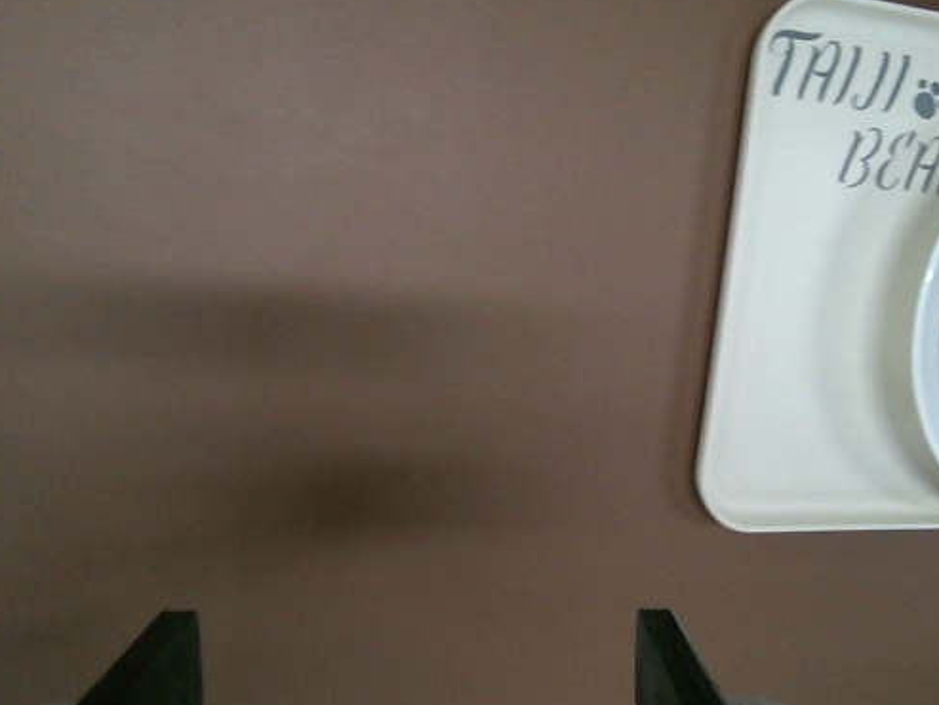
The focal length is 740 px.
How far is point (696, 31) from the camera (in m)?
0.338
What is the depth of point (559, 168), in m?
0.333
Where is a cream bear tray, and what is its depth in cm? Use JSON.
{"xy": [882, 103], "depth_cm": 36.4}
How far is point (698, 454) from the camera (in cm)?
37.4
